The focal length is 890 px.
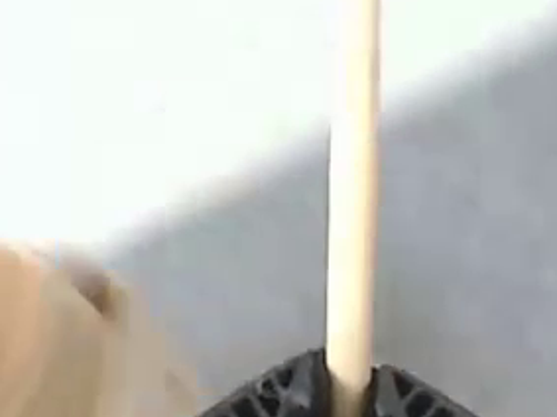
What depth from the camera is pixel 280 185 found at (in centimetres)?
52.2

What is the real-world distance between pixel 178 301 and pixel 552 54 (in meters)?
0.245

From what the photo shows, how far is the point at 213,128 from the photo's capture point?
1.674ft

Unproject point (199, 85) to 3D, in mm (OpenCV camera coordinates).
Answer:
(-42, -66, 493)

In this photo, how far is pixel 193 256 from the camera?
0.518 metres

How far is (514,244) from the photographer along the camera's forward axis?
0.399 meters

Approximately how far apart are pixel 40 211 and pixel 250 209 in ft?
0.390

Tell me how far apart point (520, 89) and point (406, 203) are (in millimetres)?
89

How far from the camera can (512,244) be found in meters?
0.400

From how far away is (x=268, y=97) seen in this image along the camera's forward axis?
503mm

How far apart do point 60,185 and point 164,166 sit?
58 millimetres

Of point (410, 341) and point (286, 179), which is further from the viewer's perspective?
point (286, 179)

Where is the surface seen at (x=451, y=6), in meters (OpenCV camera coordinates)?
(0.094, -0.110, 0.483)

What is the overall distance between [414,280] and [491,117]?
108mm

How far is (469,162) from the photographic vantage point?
45.0 centimetres

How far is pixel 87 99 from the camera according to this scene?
489mm

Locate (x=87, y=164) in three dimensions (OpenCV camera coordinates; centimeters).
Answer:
(-10.5, -2.4, 51.4)

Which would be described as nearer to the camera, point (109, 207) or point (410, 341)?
point (410, 341)

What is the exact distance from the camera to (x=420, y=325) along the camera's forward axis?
1.296 feet

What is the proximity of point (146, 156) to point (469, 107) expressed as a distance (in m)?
0.183
